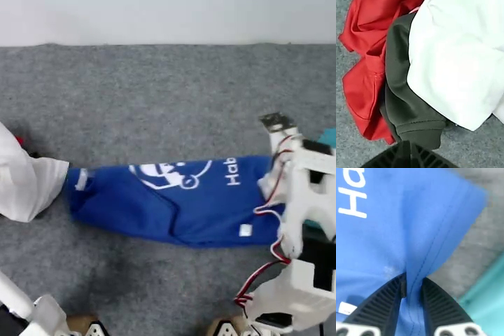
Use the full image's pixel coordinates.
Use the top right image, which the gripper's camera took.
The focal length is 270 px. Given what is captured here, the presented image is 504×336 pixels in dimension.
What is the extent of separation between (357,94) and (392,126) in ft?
0.171

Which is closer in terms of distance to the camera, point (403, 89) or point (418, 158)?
point (418, 158)

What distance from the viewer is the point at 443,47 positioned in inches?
8.72

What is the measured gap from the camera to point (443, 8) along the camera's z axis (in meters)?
0.193

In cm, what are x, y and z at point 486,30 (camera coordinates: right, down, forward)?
(4.7, -3.8, 19.7)

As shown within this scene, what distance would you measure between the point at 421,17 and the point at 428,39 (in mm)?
18

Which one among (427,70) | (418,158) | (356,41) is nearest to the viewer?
(418,158)

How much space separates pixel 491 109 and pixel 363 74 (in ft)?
0.454

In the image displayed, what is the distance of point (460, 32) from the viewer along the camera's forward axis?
205 millimetres

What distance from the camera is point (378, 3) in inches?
10.05

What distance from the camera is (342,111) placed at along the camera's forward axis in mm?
329

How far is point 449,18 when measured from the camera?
0.647 feet

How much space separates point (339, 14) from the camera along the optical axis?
35.1 cm

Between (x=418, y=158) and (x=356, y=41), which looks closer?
(x=418, y=158)

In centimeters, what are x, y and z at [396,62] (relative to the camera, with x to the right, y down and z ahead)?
(-2.1, -1.9, 24.5)

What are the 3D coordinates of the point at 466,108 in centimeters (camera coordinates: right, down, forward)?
(3.9, 2.1, 23.0)

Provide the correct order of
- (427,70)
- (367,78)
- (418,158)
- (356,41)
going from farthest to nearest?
(356,41) → (367,78) → (427,70) → (418,158)

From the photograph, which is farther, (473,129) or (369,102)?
(369,102)

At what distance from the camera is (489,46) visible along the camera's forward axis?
20.2 cm

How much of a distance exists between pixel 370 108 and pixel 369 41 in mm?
70

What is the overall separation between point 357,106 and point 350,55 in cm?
8.1

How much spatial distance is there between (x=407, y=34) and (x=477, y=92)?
78mm

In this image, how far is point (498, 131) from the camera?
28.5 centimetres
